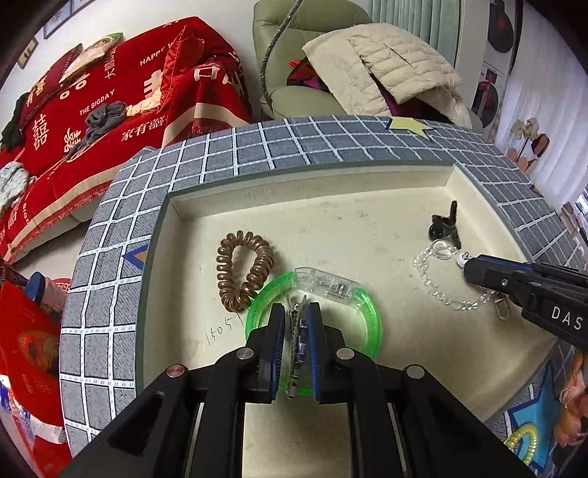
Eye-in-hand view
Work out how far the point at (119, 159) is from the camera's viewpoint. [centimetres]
65.4 cm.
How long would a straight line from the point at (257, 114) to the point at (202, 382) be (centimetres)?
148.9 cm.
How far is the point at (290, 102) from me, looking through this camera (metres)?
0.553 m.
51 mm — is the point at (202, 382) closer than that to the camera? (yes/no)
No.
